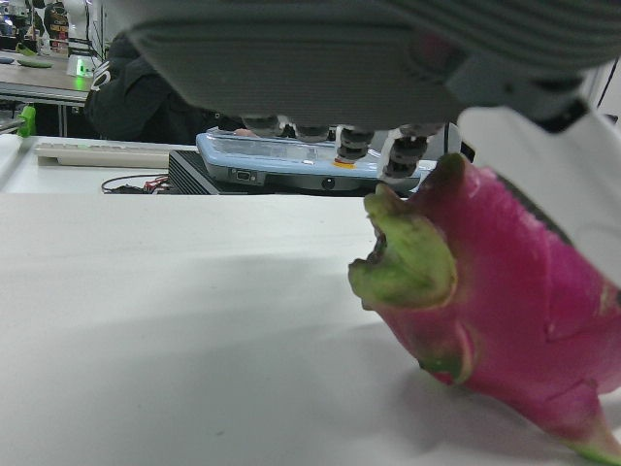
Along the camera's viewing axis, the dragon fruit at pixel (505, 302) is 15cm out.
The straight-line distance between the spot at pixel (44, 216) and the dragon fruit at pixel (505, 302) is 32cm.
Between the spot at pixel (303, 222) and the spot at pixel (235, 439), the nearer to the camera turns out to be the spot at pixel (235, 439).
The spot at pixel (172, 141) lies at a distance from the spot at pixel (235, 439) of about 95cm.
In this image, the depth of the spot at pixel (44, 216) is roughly 33cm.
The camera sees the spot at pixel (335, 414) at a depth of 18cm.
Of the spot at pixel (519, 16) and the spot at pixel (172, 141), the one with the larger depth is the spot at pixel (172, 141).
